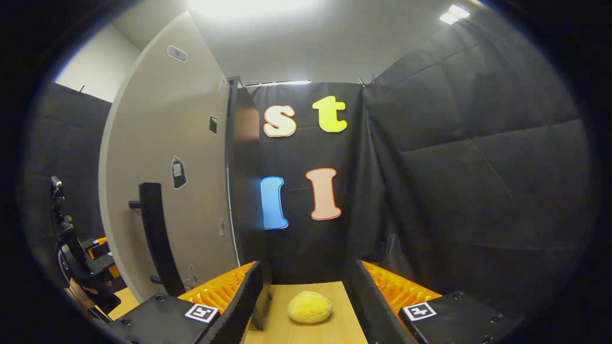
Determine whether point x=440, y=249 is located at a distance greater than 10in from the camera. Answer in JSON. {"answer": true}
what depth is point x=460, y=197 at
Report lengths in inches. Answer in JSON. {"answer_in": 17.5}
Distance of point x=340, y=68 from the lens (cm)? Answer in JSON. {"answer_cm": 116.8}
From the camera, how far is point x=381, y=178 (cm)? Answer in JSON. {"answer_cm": 92.5}
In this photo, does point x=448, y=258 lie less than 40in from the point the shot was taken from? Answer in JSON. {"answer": true}
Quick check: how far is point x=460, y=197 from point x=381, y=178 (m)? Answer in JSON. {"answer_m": 0.492}
